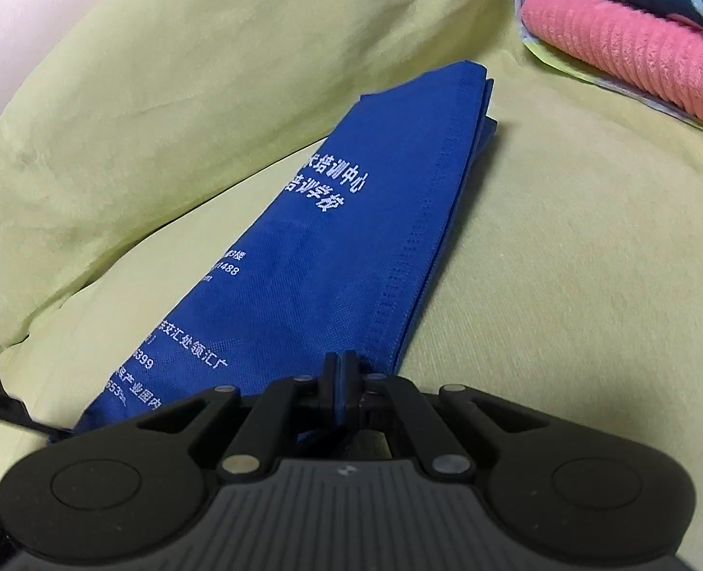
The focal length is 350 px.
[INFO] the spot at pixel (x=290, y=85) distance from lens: 0.423 m
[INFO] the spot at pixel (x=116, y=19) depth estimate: 0.335 m
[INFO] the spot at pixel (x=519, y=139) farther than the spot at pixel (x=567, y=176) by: 0.060 m
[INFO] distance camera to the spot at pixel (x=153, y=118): 0.436 m
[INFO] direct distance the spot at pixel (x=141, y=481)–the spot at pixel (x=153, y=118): 0.550 m
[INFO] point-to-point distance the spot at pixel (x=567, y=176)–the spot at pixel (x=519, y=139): 0.079 m
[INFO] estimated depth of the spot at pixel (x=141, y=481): 0.045 m
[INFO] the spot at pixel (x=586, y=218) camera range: 0.171 m
